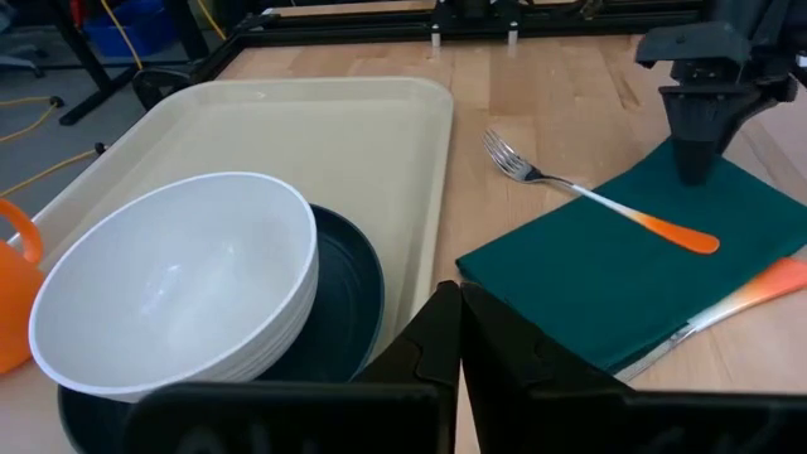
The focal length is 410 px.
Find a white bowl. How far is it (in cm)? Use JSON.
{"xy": [174, 291], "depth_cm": 26.4}
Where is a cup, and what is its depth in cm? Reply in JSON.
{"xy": [20, 275], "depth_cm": 25.9}
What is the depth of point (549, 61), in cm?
51.1
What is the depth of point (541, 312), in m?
0.268
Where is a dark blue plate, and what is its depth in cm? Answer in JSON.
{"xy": [325, 355], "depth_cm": 24.5}
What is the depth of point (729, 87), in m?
0.271
